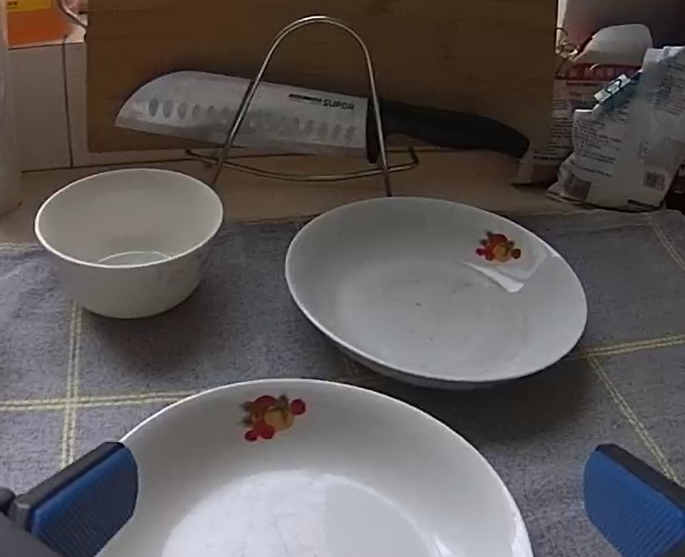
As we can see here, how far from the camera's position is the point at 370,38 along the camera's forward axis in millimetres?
471

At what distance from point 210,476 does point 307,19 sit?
0.948 feet

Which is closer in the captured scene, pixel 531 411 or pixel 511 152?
pixel 531 411

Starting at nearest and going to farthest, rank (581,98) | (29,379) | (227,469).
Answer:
(227,469)
(29,379)
(581,98)

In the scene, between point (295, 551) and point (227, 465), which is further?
point (227, 465)

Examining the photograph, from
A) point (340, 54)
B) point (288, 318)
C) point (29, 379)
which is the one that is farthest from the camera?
point (340, 54)

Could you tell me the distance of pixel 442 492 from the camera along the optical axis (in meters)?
0.29

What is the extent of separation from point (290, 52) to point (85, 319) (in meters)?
0.23

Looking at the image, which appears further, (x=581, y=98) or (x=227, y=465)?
(x=581, y=98)

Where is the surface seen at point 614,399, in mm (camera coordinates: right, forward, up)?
(159, 375, -70)

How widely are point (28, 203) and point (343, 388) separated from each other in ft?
1.05

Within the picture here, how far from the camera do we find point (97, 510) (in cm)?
11.9

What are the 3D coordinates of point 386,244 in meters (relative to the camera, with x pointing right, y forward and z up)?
(0.030, 0.461, 0.023)

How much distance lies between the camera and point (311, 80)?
466mm

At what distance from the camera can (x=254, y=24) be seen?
1.467 ft

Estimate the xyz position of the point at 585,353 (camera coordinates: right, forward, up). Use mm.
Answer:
(151, 407, -46)

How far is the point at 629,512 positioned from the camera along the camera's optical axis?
0.385ft

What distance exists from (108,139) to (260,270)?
0.14 metres

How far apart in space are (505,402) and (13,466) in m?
0.26

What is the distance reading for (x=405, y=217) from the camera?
468 mm

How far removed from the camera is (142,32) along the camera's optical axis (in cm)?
43.0

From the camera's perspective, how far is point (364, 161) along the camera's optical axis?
52.2cm

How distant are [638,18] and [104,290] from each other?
0.55m
